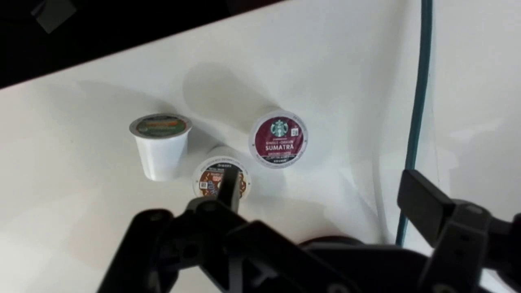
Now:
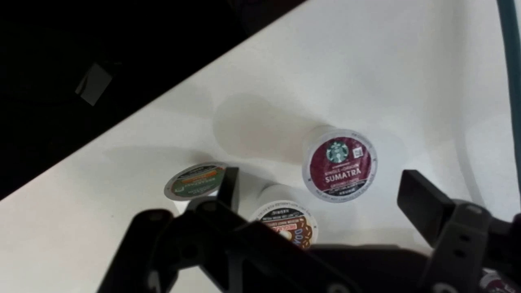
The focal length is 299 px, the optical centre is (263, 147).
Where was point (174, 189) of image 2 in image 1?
[138, 128]
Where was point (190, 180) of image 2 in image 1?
[154, 124]
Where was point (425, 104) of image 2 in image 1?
[355, 108]
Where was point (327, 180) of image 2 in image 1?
[266, 148]
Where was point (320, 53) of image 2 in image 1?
[284, 46]
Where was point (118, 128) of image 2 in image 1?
[95, 64]
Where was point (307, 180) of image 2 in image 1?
[251, 145]
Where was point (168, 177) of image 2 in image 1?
[133, 117]
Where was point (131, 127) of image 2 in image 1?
[108, 66]
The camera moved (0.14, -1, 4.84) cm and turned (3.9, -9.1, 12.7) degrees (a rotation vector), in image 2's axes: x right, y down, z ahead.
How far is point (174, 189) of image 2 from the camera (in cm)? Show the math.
Same point in image 1: (138, 128)
Lens distortion: small
With the camera's turn undone = (138, 128) rotated by (-3.9, 9.1, -12.7) degrees = (191, 170)
Parallax in y = 170 - 189 = -19 px
Pixels from centre = 170 - 147 = 23 px
Depth = (focal length * move down - pixels from centre * move ahead) / parallax = (299 * (-1) - 23 * 4.84) / (-19) = (-299 - 111.32) / (-19) = -410.32 / (-19) = 21.6 cm
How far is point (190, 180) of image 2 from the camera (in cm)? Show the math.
Same point in image 1: (154, 124)
Lens distortion: small
With the camera's turn undone = (154, 124) rotated by (-3.9, 9.1, -12.7) degrees = (205, 163)
Parallax in y = 163 - 180 = -17 px
Pixels from centre = 163 - 147 = 16 px
Depth = (focal length * move down - pixels from centre * move ahead) / parallax = (299 * (-1) - 16 * 4.84) / (-17) = (-299 - 77.44) / (-17) = -376.44 / (-17) = 22.1 cm
